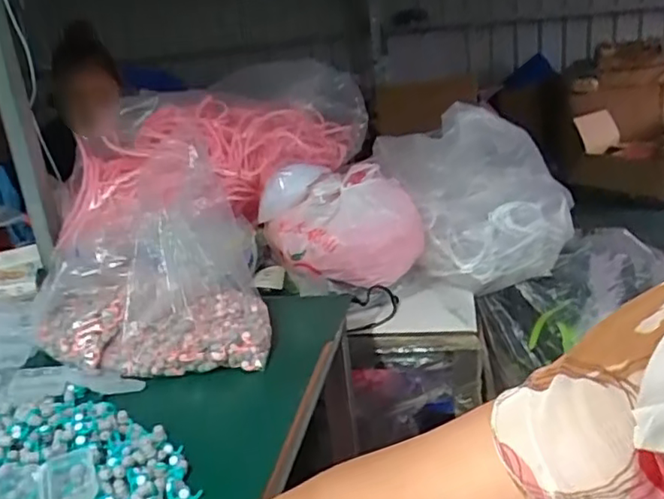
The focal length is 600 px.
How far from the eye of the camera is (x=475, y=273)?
976 mm

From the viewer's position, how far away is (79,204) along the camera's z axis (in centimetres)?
95.6

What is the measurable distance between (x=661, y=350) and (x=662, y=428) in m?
0.03

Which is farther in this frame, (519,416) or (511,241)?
(511,241)

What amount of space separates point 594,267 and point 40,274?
0.88m

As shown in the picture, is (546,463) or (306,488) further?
(306,488)

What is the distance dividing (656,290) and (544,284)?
68.8 cm

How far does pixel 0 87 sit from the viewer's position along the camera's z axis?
78.0cm

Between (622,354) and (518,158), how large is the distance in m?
0.88

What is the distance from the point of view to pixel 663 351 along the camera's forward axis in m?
0.22

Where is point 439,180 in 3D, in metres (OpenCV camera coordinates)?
(0.191, -0.122, 1.059)

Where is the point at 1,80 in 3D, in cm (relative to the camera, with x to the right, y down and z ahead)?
(-42.5, -21.6, 76.7)

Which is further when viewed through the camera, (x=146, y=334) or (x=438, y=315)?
(x=438, y=315)

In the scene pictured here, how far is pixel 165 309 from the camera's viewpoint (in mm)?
759

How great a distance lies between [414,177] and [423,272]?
166 mm

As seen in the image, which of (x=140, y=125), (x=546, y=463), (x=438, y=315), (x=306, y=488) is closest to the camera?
(x=546, y=463)

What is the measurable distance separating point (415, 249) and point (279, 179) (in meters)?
0.25

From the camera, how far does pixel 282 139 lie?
3.435 feet

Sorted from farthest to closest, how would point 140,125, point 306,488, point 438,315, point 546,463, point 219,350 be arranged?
point 140,125 > point 438,315 > point 219,350 > point 306,488 > point 546,463

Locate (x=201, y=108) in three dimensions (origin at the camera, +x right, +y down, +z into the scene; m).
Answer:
(-0.223, -0.241, 1.022)

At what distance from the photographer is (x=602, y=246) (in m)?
0.98

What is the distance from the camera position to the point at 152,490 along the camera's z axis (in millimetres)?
487

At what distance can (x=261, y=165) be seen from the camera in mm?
1011
